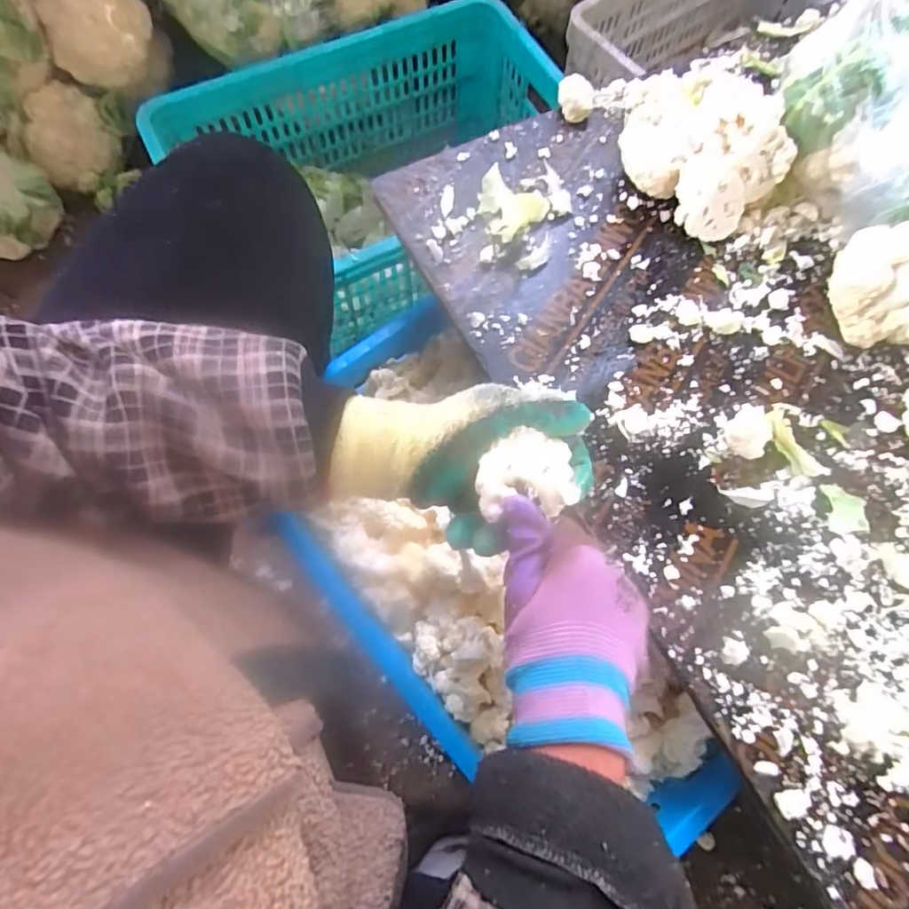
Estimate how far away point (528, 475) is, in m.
0.337
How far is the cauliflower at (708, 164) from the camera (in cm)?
51.3
